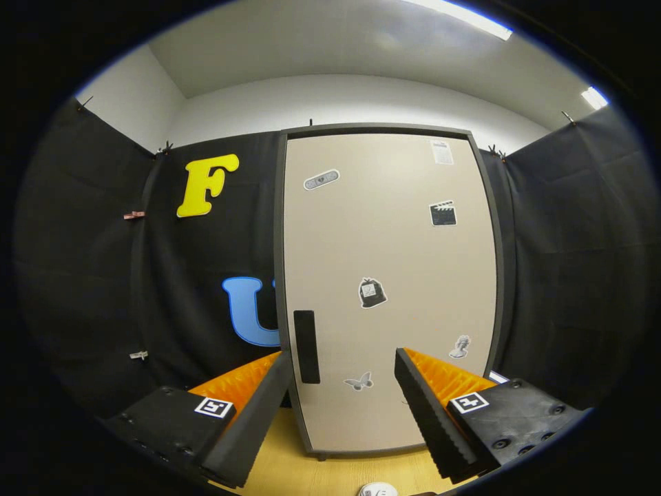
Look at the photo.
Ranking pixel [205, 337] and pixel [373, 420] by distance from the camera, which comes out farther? Pixel [205, 337].
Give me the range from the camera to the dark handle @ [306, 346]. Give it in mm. 298 millimeters.
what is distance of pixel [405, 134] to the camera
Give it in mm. 327 millimeters.
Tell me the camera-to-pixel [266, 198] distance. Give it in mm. 789 millimeters.
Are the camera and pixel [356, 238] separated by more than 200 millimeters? Yes.
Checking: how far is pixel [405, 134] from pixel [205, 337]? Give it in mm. 928 millimeters.
